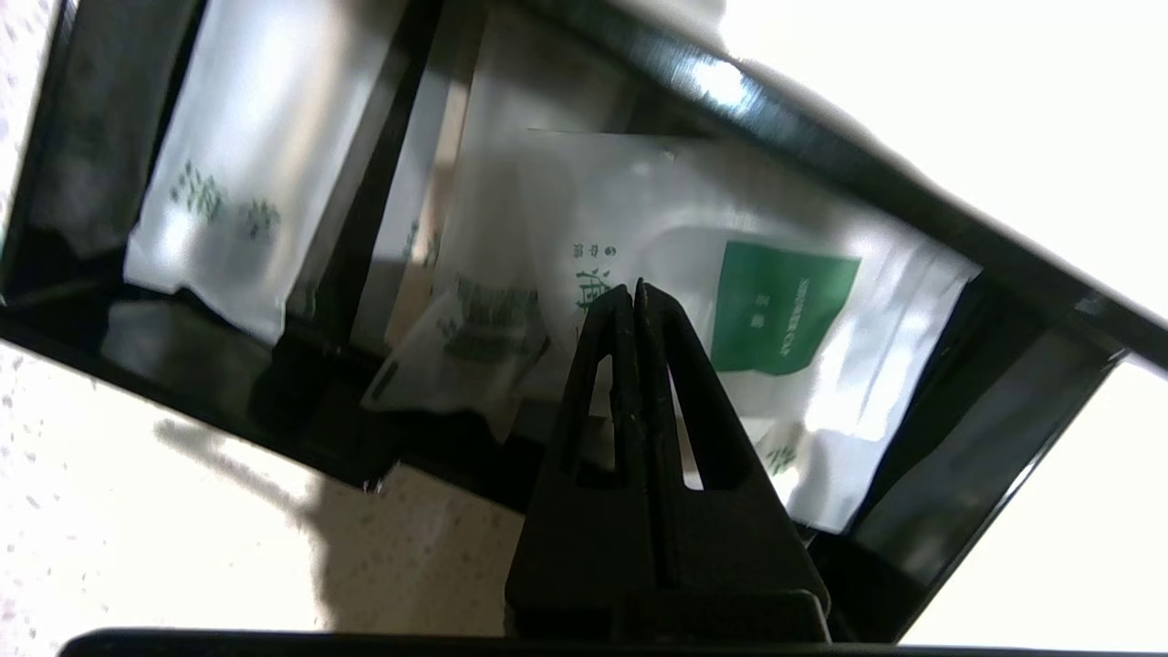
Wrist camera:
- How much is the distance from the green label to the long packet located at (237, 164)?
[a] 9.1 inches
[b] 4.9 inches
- [b] 4.9 inches
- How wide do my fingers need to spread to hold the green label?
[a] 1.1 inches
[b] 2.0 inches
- [a] 1.1 inches
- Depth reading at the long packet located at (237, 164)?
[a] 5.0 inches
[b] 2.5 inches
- [a] 5.0 inches
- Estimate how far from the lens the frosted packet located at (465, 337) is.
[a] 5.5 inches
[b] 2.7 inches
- [a] 5.5 inches
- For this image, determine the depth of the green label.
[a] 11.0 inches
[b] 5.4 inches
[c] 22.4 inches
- [b] 5.4 inches
